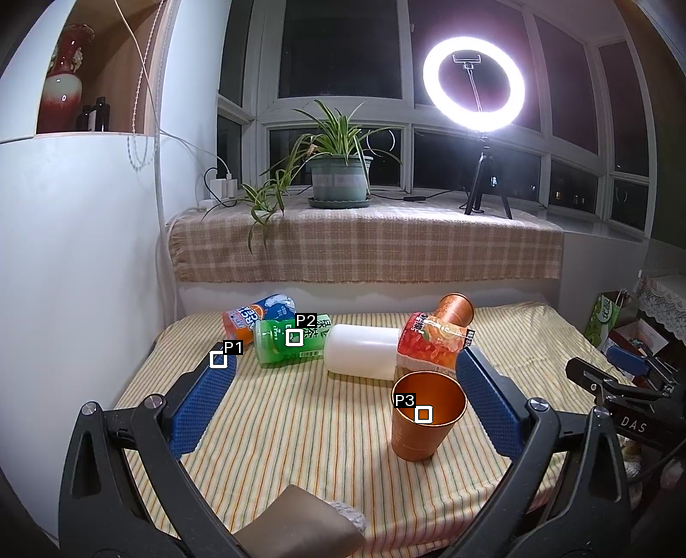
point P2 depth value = 36.4 centimetres
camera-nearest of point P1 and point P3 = Point P1
